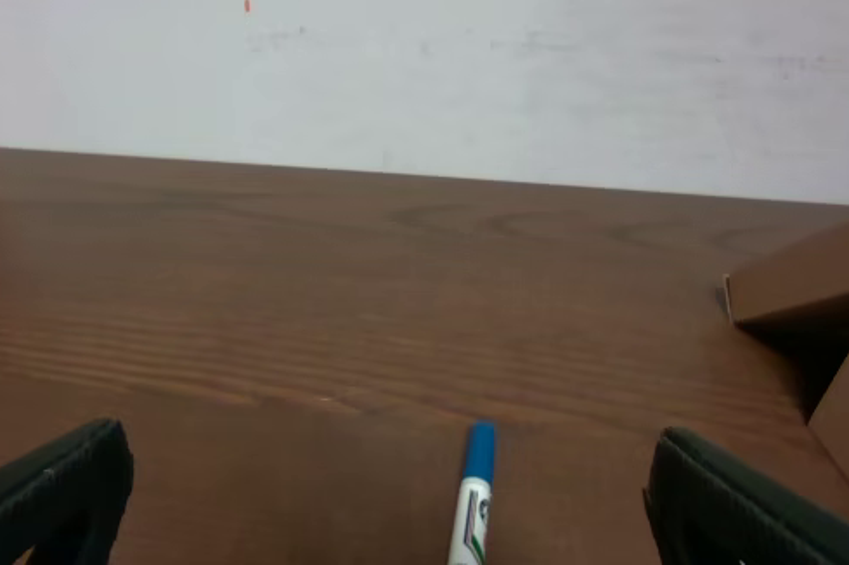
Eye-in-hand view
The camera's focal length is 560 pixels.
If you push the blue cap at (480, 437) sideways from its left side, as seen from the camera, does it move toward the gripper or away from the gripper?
away from the gripper
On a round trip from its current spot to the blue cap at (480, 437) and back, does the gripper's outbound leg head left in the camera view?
no
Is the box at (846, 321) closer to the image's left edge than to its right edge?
no
